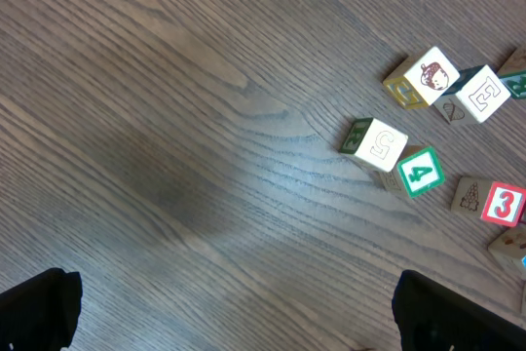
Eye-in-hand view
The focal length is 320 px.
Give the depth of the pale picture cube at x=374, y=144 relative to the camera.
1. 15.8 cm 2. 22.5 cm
2. 22.5 cm
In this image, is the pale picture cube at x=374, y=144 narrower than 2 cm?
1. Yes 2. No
2. No
